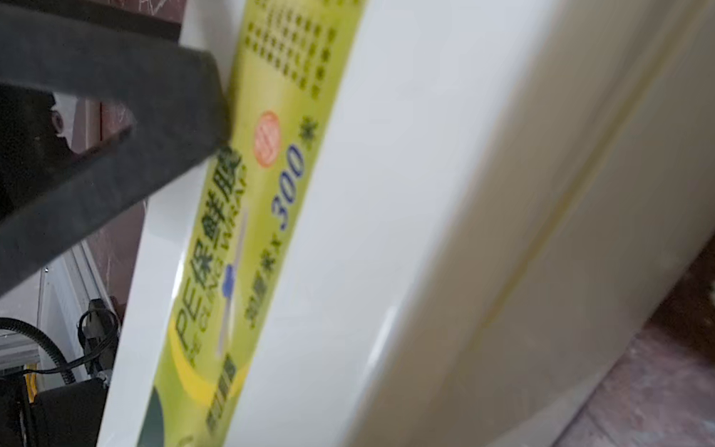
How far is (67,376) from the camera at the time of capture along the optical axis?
1.330 ft

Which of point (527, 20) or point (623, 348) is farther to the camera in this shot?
point (623, 348)

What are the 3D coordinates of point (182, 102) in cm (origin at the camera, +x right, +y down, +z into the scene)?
(-2.9, -1.8, 7.5)

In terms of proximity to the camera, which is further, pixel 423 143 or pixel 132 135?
pixel 132 135

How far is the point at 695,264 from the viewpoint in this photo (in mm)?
118

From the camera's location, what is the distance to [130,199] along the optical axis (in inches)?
3.03

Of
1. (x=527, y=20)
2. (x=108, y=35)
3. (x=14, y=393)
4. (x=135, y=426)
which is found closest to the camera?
(x=527, y=20)

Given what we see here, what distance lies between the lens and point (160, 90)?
0.239 ft

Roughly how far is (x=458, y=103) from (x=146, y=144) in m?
0.051

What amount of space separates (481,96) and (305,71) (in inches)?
1.13

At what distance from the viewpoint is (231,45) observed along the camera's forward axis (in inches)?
3.19

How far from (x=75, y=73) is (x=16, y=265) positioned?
0.032 metres

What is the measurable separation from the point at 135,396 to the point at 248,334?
0.179ft

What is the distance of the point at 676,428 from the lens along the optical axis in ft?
0.404

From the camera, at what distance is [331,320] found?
0.063 m

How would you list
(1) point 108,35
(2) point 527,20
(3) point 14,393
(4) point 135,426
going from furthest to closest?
(3) point 14,393
(4) point 135,426
(1) point 108,35
(2) point 527,20

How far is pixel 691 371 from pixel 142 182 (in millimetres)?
123

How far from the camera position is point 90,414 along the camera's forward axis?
35.6cm

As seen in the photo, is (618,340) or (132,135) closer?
(132,135)

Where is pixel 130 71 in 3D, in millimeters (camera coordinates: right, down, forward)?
(-36, -22, 70)

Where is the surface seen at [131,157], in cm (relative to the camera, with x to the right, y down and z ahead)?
(-3.8, -1.0, 7.5)

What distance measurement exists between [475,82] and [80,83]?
0.058 meters

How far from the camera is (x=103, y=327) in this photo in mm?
402
